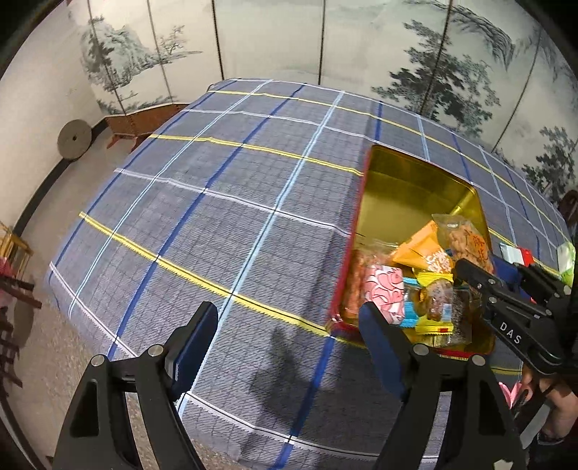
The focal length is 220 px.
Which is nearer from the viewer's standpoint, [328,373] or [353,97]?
[328,373]

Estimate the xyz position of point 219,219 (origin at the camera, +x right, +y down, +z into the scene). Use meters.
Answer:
(-0.081, -0.031, 0.253)

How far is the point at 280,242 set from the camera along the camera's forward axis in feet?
0.78

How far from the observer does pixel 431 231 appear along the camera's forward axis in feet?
0.67

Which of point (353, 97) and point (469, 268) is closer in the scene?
point (469, 268)

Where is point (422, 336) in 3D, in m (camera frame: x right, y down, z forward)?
(0.128, 0.086, 0.171)

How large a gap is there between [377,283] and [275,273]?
0.328 feet

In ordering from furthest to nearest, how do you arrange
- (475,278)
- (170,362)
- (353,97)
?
(353,97) → (475,278) → (170,362)

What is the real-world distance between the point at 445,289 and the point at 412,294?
3.4 cm

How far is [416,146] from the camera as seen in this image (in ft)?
1.14

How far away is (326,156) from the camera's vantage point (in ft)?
1.03

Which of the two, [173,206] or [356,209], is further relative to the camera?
[173,206]

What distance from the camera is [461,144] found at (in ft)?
1.26

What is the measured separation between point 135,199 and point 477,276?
42.3cm

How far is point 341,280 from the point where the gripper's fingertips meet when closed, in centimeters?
5.7

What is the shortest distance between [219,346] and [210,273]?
0.249 ft

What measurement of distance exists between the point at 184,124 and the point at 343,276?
0.43 metres

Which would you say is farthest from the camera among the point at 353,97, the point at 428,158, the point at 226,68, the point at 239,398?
the point at 226,68

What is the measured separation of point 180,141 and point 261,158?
176 millimetres

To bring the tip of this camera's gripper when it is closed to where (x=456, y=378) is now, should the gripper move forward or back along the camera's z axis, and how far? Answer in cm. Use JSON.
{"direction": "back", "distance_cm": 7.8}

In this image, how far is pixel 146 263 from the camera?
8.78 inches

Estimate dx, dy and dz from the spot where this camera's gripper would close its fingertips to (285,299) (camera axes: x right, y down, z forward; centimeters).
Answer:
(-0.2, 1.6, 7.6)

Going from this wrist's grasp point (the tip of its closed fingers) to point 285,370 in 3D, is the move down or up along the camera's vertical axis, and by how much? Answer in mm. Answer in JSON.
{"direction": "down", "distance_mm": 74}

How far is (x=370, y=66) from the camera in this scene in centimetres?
67.6

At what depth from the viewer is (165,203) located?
268 mm

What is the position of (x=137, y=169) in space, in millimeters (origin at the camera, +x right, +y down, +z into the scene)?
(-266, -134, 310)

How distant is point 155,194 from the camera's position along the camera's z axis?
277 millimetres
